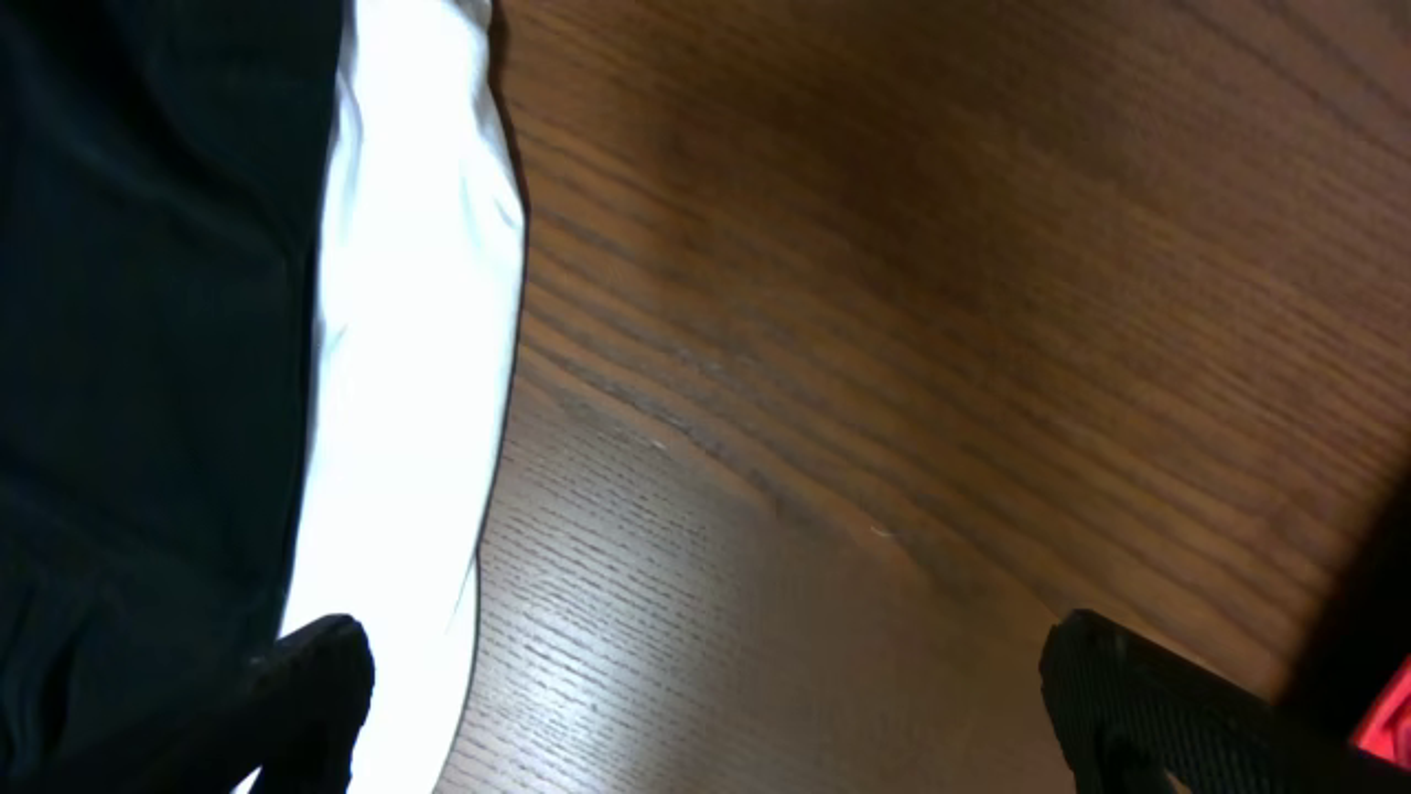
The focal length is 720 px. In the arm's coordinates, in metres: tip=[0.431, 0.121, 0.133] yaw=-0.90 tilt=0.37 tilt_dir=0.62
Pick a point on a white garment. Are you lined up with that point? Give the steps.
White garment: at (424, 217)
Spot straight below the gripper: (698, 462)
Error right in the picture ≈ -0.084 m
Error up in the picture ≈ 0.077 m
Picture right, in the arm's axes = (cos(yaw), sin(yaw)) = (cos(-0.90), sin(-0.90)) = (0.622, -0.783)
Picture up, in the arm's axes = (-sin(yaw), cos(yaw)) = (0.783, 0.622)
Move = error right × picture right + error up × picture up = -0.084 × (0.622, -0.783) + 0.077 × (0.783, 0.622) = (0.008, 0.114) m
Target = tip + move = (0.431, 0.121) + (0.008, 0.114) = (0.439, 0.235) m
Length of the move = √(0.008² + 0.114²) = 0.114 m
Lined up (within 0.02 m)? 0.114 ≥ 0.02, so no
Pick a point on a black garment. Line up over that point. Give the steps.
Black garment: at (164, 91)
Spot straight below the gripper: (698, 462)
Error right in the picture ≈ -0.154 m
Error up in the picture ≈ 0.110 m
Picture right, in the arm's axes = (cos(yaw), sin(yaw)) = (cos(-0.90), sin(-0.90)) = (0.622, -0.783)
Picture up, in the arm's axes = (-sin(yaw), cos(yaw)) = (0.783, 0.622)
Move = error right × picture right + error up × picture up = -0.154 × (0.622, -0.783) + 0.110 × (0.783, 0.622) = (-0.010, 0.189) m
Target = tip + move = (0.431, 0.121) + (-0.010, 0.189) = (0.421, 0.310) m
Length of the move = √((-0.010)² + 0.189²) = 0.189 m
Already lined up (within 0.02 m)? 0.189 ≥ 0.02, so no
